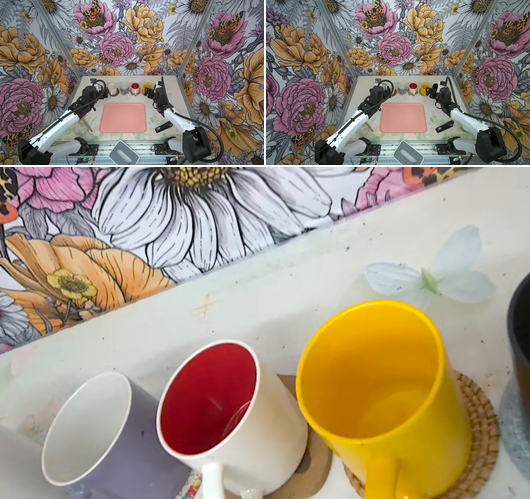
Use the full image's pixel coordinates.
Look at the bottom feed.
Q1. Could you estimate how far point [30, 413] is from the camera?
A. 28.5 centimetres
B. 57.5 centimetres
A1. B.

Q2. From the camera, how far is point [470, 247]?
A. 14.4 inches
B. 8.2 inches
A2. A.

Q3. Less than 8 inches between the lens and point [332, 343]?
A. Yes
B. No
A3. B.

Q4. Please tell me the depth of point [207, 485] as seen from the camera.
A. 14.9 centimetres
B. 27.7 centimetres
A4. B.

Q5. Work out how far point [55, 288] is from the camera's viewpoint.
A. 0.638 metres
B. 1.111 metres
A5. A.

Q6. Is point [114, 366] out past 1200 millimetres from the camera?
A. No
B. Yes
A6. A.

